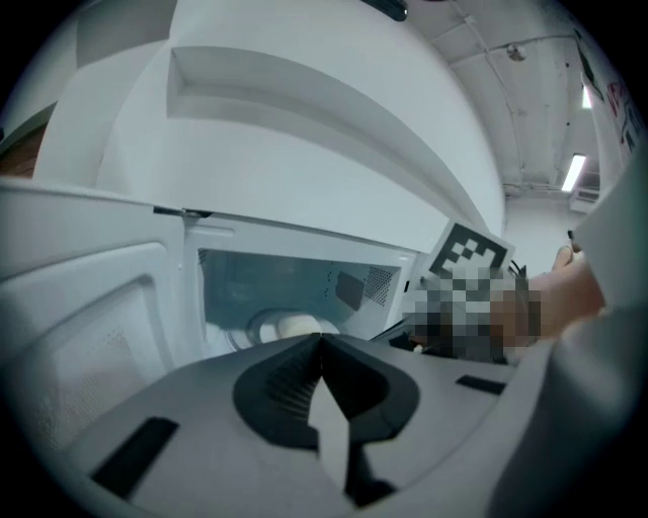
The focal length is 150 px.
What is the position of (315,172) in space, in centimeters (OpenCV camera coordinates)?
(-3.1, -29.3, 47.3)

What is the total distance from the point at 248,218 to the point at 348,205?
0.491 m

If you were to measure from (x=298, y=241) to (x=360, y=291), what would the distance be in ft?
0.745

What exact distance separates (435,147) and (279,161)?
0.691 meters

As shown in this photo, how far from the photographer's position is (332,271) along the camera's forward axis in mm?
435

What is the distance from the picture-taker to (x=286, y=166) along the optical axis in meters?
0.428

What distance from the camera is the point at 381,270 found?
28.4cm

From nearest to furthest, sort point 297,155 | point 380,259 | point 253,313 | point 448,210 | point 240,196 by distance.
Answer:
point 380,259, point 253,313, point 240,196, point 297,155, point 448,210

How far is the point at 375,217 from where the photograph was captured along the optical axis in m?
0.626

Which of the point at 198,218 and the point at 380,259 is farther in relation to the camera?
the point at 380,259

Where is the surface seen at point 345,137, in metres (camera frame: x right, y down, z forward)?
(0.081, -0.469, 0.490)

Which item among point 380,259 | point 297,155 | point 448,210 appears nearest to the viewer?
point 380,259

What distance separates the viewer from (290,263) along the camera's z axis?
423 mm

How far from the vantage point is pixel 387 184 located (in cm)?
62.5

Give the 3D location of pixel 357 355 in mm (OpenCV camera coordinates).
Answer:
(18, 51, 72)

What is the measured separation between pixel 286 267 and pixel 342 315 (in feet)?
0.655

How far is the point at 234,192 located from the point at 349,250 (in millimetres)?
393

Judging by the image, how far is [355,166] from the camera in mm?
536

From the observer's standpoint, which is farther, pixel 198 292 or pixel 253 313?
pixel 253 313

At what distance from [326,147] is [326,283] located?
1.548 feet

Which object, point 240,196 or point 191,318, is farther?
point 240,196

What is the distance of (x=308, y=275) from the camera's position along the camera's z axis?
0.449 metres

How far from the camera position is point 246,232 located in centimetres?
12.6
